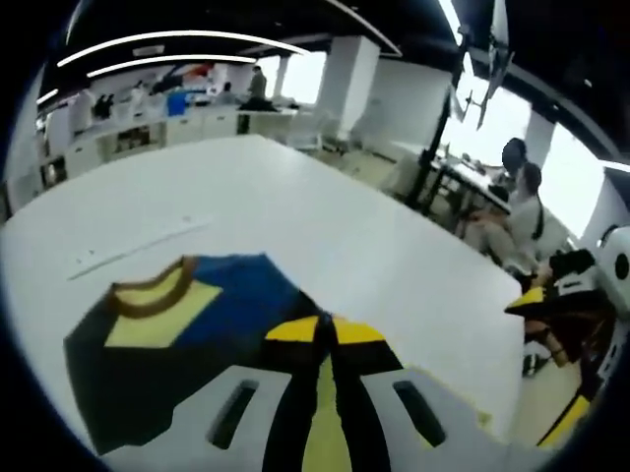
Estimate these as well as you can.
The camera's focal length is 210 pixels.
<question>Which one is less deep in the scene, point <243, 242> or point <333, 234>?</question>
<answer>point <243, 242></answer>
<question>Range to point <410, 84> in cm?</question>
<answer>334.4</answer>
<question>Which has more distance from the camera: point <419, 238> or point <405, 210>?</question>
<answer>point <405, 210></answer>
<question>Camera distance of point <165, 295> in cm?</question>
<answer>18.0</answer>
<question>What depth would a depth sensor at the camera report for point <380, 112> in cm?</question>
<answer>393.4</answer>
